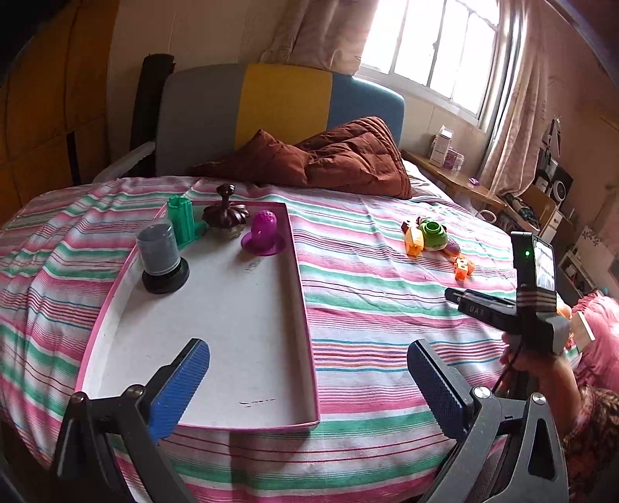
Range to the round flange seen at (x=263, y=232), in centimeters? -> roughly 28.6 cm
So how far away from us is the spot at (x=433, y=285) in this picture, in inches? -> roughly 12.4 in
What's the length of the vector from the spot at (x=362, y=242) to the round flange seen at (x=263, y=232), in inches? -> roughly 6.4 in
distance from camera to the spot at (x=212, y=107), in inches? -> roughly 30.1 in
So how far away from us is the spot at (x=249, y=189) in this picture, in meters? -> roughly 0.450 m
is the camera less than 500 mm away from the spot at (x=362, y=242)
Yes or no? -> yes
